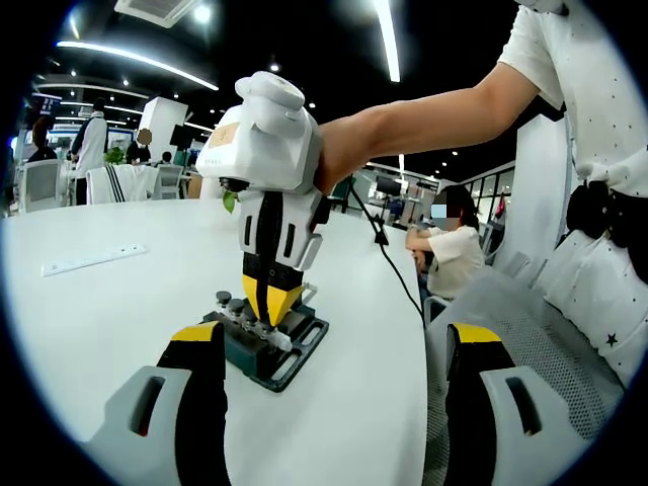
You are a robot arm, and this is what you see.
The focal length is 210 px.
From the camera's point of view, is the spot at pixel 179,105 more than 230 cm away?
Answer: yes
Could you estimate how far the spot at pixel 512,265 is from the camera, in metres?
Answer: roughly 0.825 m
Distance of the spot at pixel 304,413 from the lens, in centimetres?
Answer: roughly 15.2 cm
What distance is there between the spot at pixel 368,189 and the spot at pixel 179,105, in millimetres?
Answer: roughly 5714 mm
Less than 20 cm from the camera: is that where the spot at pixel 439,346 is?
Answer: no
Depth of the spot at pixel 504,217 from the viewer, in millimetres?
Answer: roughly 2122 mm
